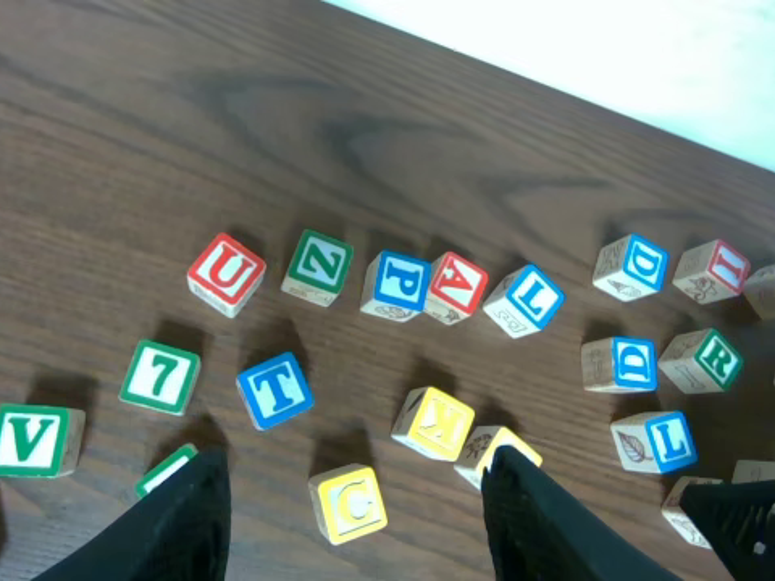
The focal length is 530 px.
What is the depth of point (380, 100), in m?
0.36
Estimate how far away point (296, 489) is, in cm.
28.0
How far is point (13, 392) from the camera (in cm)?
26.0
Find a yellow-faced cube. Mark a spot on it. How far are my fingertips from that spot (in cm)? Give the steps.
Where the fingertips would meet: at (348, 476), depth ~ 9.5 cm
Yellow-faced cube: at (344, 486), depth ~ 25.7 cm
Forward = object depth - fingertip depth = 25.7 - 9.5 = 16.2 cm
Right of the fingertips ~ -0.4 cm
Down from the fingertips ~ 6.2 cm
Distance = sqrt(forward**2 + right**2 + down**2) = sqrt(16.2**2 + (-0.4)**2 + 6.2**2) = 17.4 cm
